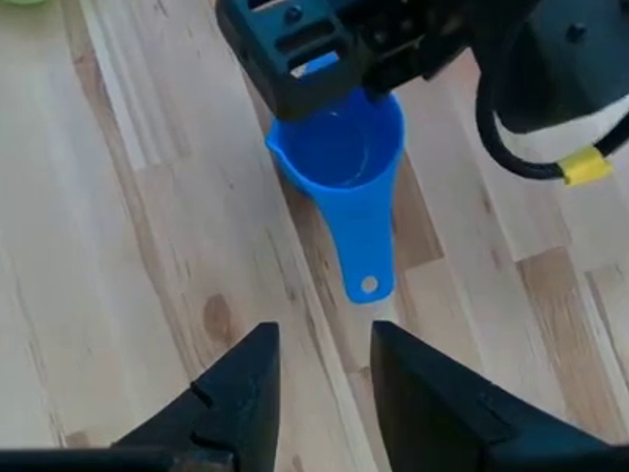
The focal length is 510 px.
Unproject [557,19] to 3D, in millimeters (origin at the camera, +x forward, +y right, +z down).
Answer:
(157, 71, -64)

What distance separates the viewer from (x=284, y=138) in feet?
0.963

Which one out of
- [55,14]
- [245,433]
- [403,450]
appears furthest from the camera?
[55,14]

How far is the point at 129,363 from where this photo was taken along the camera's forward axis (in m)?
0.308

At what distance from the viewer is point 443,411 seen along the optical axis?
0.070 meters

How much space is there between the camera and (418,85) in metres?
0.357

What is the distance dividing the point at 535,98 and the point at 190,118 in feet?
0.743

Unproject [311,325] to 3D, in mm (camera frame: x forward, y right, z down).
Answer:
(326, -3, 58)

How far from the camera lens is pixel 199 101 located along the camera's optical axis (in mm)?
336

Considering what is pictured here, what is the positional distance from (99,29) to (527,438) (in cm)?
36.0

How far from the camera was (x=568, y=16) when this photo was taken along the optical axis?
0.156 metres

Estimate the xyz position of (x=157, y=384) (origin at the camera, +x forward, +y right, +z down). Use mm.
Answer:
(308, -98, 93)

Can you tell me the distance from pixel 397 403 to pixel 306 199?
254 mm

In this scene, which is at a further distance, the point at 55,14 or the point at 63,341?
the point at 55,14

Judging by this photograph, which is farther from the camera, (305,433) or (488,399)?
(305,433)

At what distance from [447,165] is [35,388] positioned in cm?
30.1

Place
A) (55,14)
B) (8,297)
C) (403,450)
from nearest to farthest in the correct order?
(403,450) → (8,297) → (55,14)

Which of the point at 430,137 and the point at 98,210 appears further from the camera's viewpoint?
the point at 430,137

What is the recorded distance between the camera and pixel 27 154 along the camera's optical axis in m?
0.318

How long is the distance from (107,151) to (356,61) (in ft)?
0.668

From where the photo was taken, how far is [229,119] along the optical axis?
13.28 inches

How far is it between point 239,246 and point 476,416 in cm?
27.0

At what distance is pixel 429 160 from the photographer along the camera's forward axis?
1.149 feet
